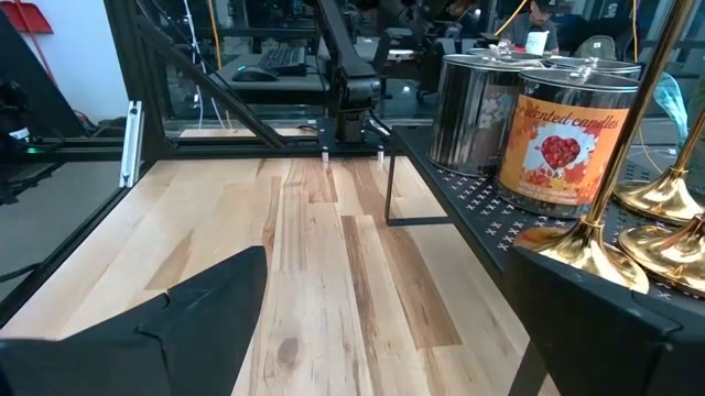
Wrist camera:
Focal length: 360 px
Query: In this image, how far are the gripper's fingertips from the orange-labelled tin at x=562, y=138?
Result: approximately 7.1 in
